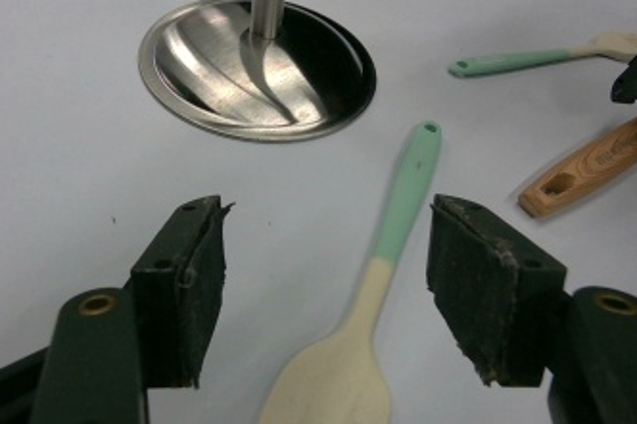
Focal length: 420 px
how wide would u say the mint-green handle near (419, 156) is Answer: Probably around 17 mm.
In terms of distance to the camera, which is greater: the brown handle near (609, 156) or the spatula near (330, 392)? Answer: I think the brown handle.
Distance, the spatula near (330, 392) to the brown handle near (609, 156)? Answer: ~203 mm
